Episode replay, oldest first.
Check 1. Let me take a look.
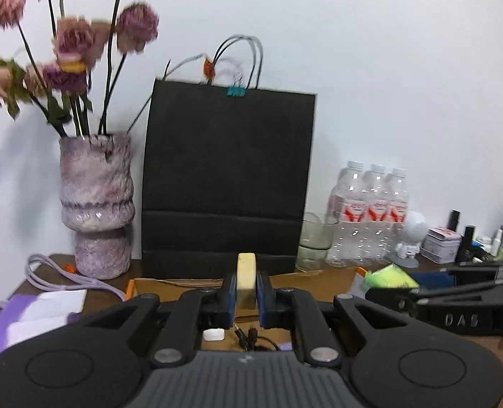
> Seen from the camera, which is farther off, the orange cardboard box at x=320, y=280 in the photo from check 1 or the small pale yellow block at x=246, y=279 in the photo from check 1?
the orange cardboard box
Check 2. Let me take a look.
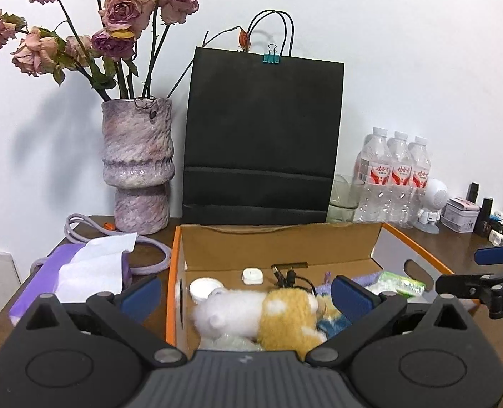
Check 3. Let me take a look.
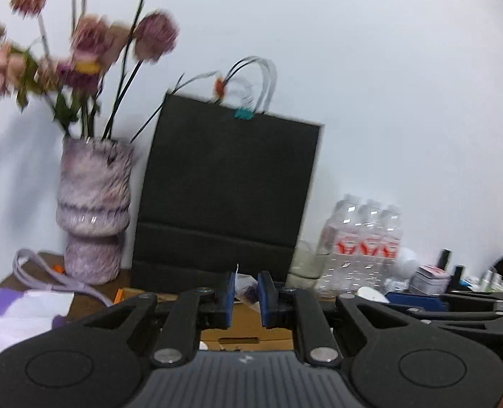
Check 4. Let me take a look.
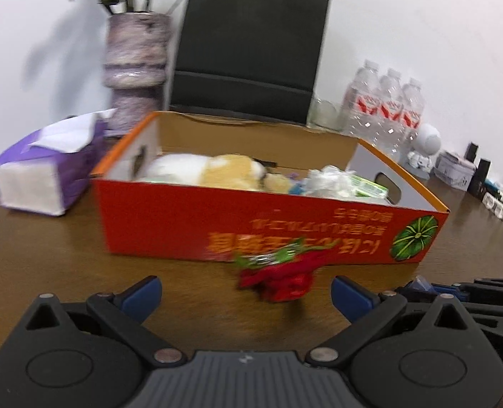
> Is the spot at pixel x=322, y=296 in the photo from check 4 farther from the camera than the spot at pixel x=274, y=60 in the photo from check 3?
no
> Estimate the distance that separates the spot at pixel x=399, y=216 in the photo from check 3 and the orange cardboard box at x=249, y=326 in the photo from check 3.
432 mm
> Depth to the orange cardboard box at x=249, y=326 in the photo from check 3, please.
340 mm
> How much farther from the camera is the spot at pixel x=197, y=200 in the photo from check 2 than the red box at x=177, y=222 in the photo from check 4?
252 mm
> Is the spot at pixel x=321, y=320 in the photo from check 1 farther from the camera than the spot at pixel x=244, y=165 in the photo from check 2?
no
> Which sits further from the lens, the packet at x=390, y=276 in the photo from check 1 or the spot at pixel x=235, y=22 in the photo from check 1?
the spot at pixel x=235, y=22 in the photo from check 1
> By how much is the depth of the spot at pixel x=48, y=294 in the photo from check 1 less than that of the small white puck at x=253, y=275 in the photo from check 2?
138 mm
